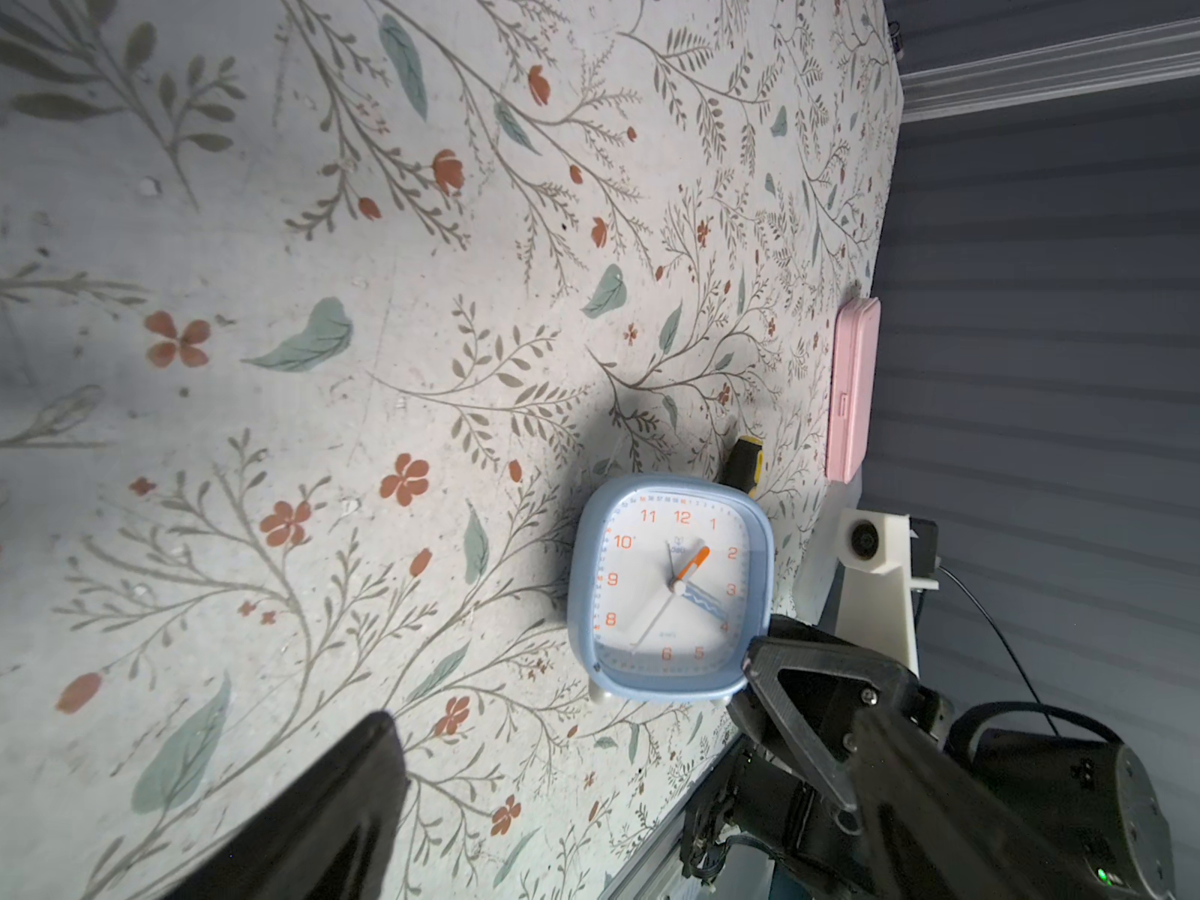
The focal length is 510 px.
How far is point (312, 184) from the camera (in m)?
0.129
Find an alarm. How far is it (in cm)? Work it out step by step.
Position in the image: (671, 579)
Edge pixels: (569, 584), (772, 593)
Size in the image = sqrt((772 - 569)^2 + (593 - 584)^2) = 203 px
Actual size: about 9.1 cm
Depth = focal length * actual size / size in the image = 510 * 9.1 / 203 = 22.9 cm
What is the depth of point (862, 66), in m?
0.473
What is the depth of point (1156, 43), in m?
0.518
